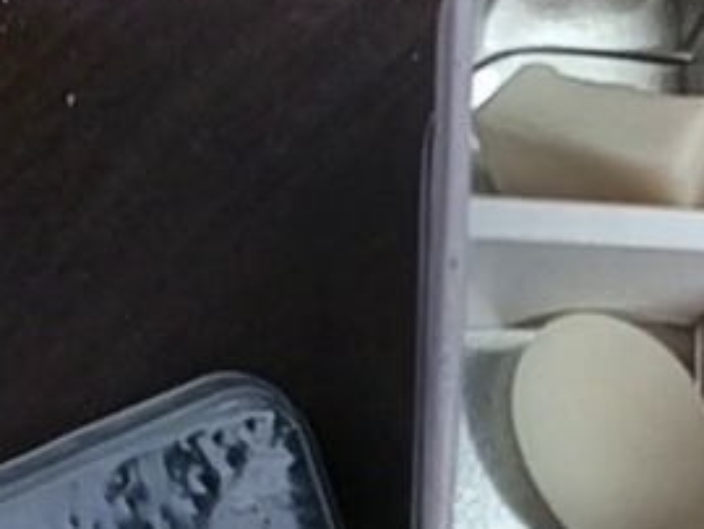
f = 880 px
### Is the spot at pixel <43, 69> nearer to the point the photo was taken from than the spot at pixel <538, 329>? Reply YES or NO.
NO

### When you look at this photo, can you tell me which of the two, the spot at pixel <50, 89> or the spot at pixel <681, 238>, is positioned farther away from the camera that took it?
The farther one is the spot at pixel <50, 89>.

### please estimate depth for the spot at pixel <259, 152>
Approximately 0.240 m.

### What's the depth to the spot at pixel <204, 170>?
Estimated at 0.244 m.

